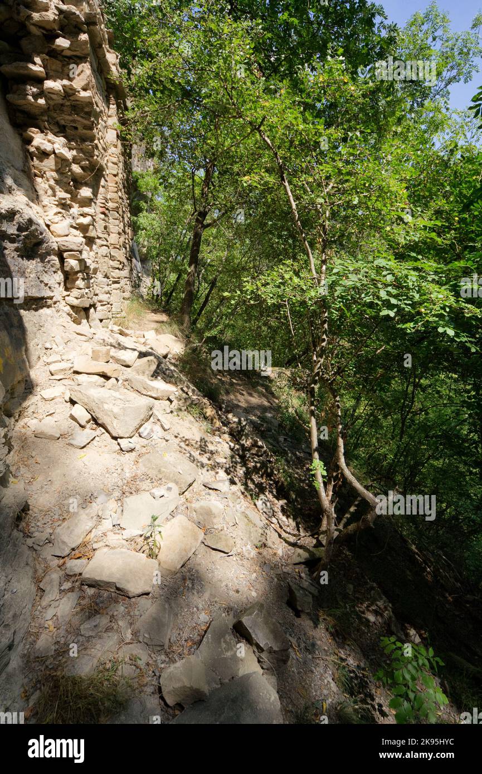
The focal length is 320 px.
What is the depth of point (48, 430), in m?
3.35
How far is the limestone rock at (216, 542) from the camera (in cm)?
344.4
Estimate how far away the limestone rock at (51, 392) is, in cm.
367.6
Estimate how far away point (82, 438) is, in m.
3.48
